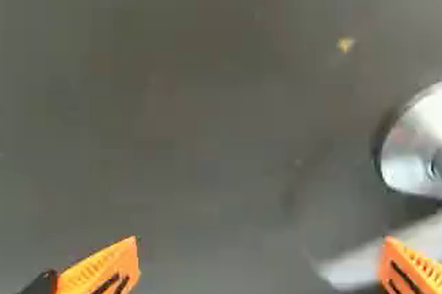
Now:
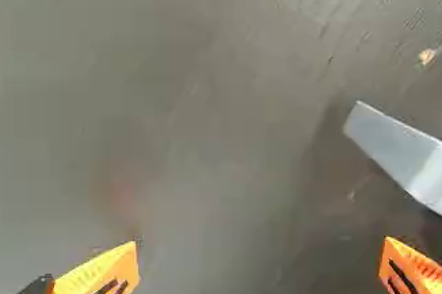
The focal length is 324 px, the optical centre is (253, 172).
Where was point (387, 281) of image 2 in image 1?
on the gripper
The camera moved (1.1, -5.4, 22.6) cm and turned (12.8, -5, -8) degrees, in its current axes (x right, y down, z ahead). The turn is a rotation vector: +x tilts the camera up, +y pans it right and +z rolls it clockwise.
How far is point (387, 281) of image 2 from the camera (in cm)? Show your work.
Same point in image 1: it moves with the camera, so can't triangulate
Depth by eye ≈ 17.9 cm
